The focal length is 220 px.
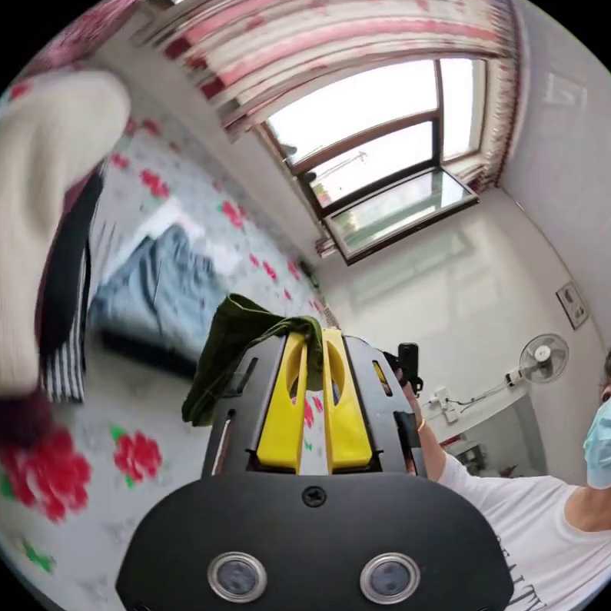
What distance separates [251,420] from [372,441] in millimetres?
42

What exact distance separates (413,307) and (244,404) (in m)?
1.93

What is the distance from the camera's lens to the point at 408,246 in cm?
188.6

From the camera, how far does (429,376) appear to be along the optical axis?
153.7 centimetres

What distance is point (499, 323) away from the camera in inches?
52.77

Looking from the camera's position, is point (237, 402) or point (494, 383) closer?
point (237, 402)

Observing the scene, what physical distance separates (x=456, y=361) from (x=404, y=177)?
181.3 cm

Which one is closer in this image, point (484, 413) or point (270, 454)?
point (270, 454)

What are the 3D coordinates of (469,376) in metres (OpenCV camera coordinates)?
(1.337, 0.551, 1.376)

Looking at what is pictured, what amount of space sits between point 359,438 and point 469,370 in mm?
1927

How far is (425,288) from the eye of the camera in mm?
1731

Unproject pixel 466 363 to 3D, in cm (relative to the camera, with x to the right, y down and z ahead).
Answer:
(130.9, 44.1, 141.8)

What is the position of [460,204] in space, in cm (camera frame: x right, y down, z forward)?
(135.3, -94.5, 151.8)

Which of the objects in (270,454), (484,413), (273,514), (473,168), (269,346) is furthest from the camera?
(473,168)

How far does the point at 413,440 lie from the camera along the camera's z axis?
0.06m

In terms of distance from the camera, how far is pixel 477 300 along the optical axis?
4.859 feet

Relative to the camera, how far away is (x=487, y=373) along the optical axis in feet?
4.29

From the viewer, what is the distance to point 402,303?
5.922 feet

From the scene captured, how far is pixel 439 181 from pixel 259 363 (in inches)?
95.74

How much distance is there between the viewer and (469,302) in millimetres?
1514

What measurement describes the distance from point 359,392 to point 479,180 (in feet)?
8.74

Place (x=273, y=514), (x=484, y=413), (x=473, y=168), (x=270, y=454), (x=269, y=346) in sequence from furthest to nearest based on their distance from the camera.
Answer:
1. (x=473, y=168)
2. (x=484, y=413)
3. (x=269, y=346)
4. (x=270, y=454)
5. (x=273, y=514)

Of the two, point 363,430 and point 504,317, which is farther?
point 504,317
